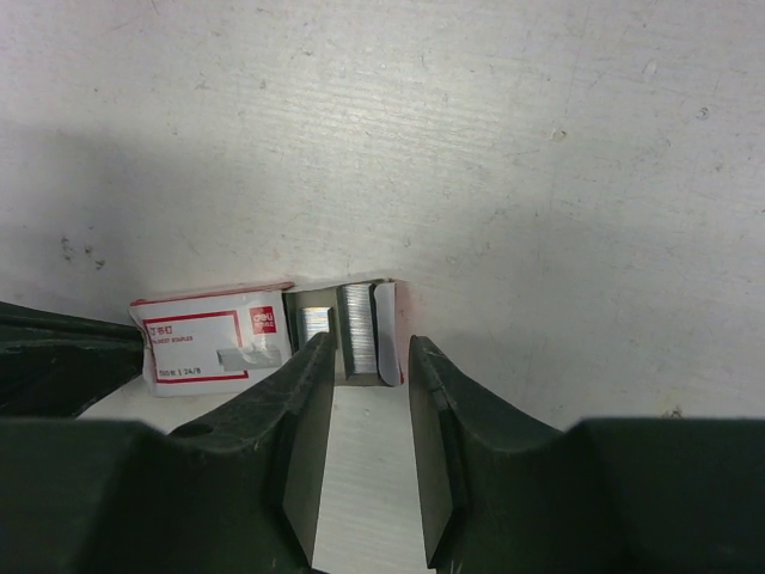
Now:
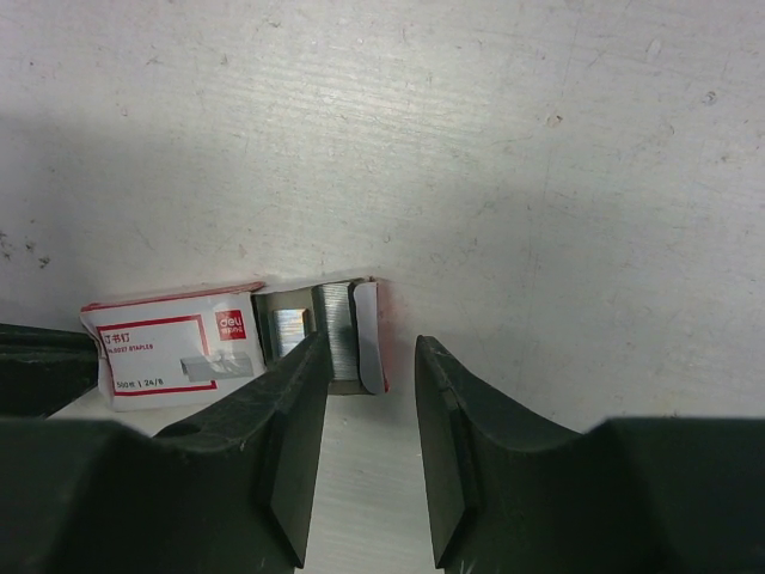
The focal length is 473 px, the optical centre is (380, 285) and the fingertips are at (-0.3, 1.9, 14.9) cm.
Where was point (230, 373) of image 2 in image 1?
[261, 364]
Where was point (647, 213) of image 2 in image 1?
[647, 219]
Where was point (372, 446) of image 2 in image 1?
[391, 435]
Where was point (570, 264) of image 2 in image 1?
[576, 266]
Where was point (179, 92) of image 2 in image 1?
[223, 113]
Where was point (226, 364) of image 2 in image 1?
[258, 355]
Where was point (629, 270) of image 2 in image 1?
[631, 272]
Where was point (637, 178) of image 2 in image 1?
[637, 187]
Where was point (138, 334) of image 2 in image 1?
[179, 327]
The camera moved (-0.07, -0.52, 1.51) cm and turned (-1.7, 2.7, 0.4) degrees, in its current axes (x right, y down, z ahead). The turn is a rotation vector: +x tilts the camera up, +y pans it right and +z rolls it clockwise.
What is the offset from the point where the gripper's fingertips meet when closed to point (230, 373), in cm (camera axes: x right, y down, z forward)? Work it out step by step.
Match in image 1: (261, 364)
Lens distortion: small
Corrected for the turn = (261, 364) rotated by (1.7, -2.7, -0.4) degrees = (238, 351)
Parallax in y = 351 − 373 = -22 px
Pixels from centre = 351 − 285 = 66 px
Depth = (focal length × move down − pixels from centre × move ahead) ÷ parallax = (473 × (-0.52) − 66 × 1.51) ÷ (-22) = (-245.96 − 99.66) ÷ (-22) = -345.62 ÷ (-22) = 15.7 cm
Right of the camera = (x − centre x) × depth ÷ focal length = (230 − 380) × 15.7 ÷ 473 = -5.0 cm
Down from the camera = (y − centre y) × depth ÷ focal length = (373 − 285) × 15.7 ÷ 473 = 2.9 cm
Offset = (right, down, depth) − fingertips = (-5.0, 2.9, 15.7) − (-0.3, 1.9, 14.9) = (-4.7, 1.0, 0.8) cm
Is that point where the fingertips would close? maybe
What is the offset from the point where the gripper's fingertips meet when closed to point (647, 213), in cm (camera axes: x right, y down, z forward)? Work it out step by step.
Match in image 1: (647, 219)
Lens distortion: small
Corrected for the turn = (647, 219) rotated by (1.7, -2.7, -0.4) degrees = (619, 205)
Parallax in x = 619 − 647 = -28 px
Pixels from centre = 619 − 380 = 239 px
Depth = (focal length × move right − pixels from centre × move ahead) ÷ parallax = (473 × (-0.07) − 239 × 1.51) ÷ (-28) = (-33.11 − 360.89) ÷ (-28) = -394 ÷ (-28) = 14.1 cm
Right of the camera ≈ 8.1 cm
Down from the camera ≈ -2.2 cm
Offset = (right, down, depth) − fingertips = (8.1, -2.2, 14.1) − (-0.3, 1.9, 14.9) = (8.4, -4.1, -0.8) cm
Is that point where the fingertips would close? no
